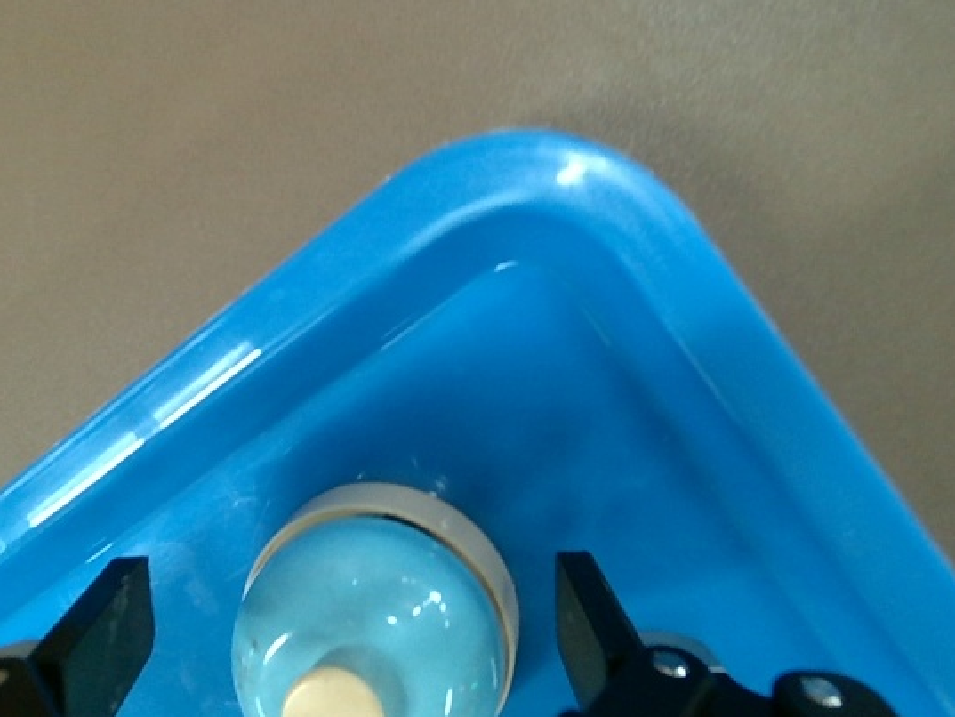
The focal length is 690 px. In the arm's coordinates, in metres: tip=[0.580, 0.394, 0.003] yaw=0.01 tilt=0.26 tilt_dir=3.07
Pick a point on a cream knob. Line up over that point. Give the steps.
Cream knob: at (333, 707)
Where the gripper would land: (353, 566)
Offset right in the image ≈ 0.008 m, ignoring height (the point only appears left of the landing spot because of the viewpoint)
Offset up in the image ≈ -0.010 m
Image right, in the arm's axes = (cos(yaw), sin(yaw)) = (cos(0.01), sin(0.01)) = (1.000, 0.010)
Image up, in the arm's axes = (-sin(yaw), cos(yaw)) = (-0.010, 1.000)
Move = offset right · image right + offset up · image up = 0.008 · (1.000, 0.010) + (-0.010) · (-0.010, 1.000) = (0.008, -0.010) m
New position = tip + move = (0.580, 0.394) + (0.008, -0.010) = (0.588, 0.384) m
Length of the move = √(0.008² + (-0.010)²) = 0.013 m
Lined up before the move (within 0.02 m)? 0.013 < 0.02, so yes
